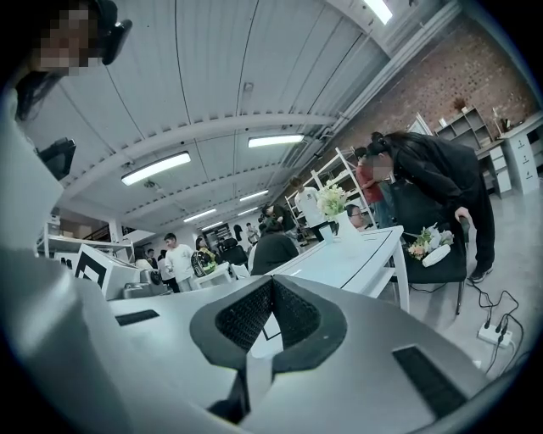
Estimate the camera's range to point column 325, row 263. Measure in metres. 0.58
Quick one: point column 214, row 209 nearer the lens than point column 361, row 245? no
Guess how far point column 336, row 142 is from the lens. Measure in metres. 2.80
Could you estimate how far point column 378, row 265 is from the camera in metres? 0.34
